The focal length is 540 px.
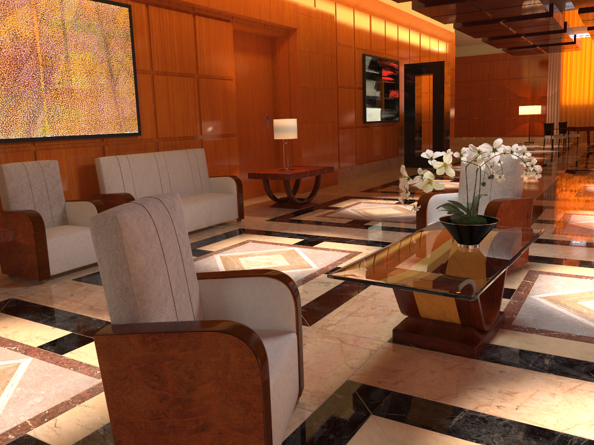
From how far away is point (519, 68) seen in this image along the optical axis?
22.0 meters

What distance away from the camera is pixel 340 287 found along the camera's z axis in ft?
13.2

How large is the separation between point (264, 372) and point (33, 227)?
3.24 metres

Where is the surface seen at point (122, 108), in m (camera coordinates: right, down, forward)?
(-1.94, -1.27, 5.96)

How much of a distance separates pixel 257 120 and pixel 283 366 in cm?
718

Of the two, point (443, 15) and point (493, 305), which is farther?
point (443, 15)

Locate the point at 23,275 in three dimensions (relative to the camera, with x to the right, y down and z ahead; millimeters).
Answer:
(-2234, 435, 4429)

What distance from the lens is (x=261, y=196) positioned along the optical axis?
904 cm

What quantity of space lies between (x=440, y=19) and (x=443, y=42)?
4800 mm

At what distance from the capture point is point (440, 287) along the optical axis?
240 centimetres

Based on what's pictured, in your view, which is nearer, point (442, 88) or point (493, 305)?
point (493, 305)

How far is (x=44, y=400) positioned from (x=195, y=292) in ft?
3.15

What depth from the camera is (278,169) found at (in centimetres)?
790

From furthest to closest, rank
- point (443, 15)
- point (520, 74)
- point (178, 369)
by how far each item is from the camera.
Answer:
1. point (520, 74)
2. point (443, 15)
3. point (178, 369)

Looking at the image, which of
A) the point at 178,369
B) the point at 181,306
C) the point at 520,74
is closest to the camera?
the point at 178,369

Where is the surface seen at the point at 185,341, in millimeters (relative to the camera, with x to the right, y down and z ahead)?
(-354, 378, 1726)

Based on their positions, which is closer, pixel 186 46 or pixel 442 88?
pixel 186 46

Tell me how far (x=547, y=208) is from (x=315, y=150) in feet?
13.2

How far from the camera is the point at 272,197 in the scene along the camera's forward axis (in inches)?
304

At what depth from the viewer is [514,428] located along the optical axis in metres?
2.17

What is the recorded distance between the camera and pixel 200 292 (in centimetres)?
236

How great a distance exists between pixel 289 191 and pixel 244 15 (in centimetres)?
258

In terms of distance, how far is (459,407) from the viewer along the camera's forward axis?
2336 mm
